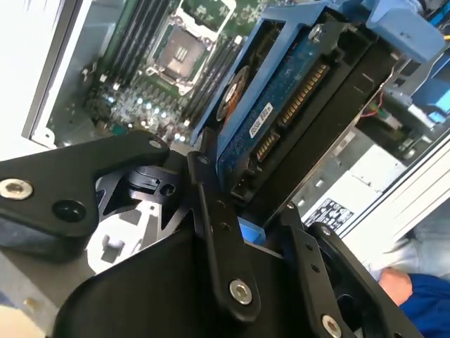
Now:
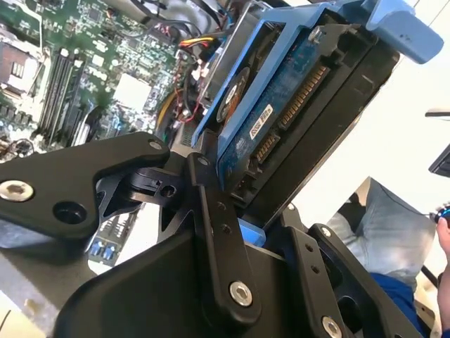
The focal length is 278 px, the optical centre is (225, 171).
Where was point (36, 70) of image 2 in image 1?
[197, 57]
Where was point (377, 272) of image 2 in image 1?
[431, 274]
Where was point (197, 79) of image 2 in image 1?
hidden
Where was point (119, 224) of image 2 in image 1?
hidden
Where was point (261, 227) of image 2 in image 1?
moved
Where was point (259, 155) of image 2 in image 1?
moved
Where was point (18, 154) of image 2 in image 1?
hidden
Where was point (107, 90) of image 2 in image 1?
hidden
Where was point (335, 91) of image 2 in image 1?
moved
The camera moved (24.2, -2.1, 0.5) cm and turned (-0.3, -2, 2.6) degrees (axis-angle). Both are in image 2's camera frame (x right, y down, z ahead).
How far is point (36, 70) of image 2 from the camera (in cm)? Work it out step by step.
Same point in image 1: (197, 57)
Lens distortion: small
Without the rotation = (197, 57) rotated by (0.3, 2, -2.6) degrees = (202, 57)
Shift in x = 202 − 36 = 166 px
Pixels from centre = 202 − 225 = -23 px
Depth = (focal length × move right − pixels from centre × move ahead) / shift = (278 × 24.2 − (-23) × 0.5) / 166 = (6727.6 − (-11.5)) / 166 = 6739.1 / 166 = 40.6 cm
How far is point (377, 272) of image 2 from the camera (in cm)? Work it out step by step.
Same point in image 1: (431, 274)
Lens distortion: small
Without the rotation = (431, 274) rotated by (0.3, 2, -2.6) degrees = (451, 265)
Shift in x = 451 − 377 = 74 px
Pixels from centre = 451 − 225 = 226 px
Depth = (focal length × move right − pixels from centre × move ahead) / shift = (278 × 24.2 − 226 × 0.5) / 74 = (6727.6 − 113) / 74 = 6614.6 / 74 = 89.4 cm
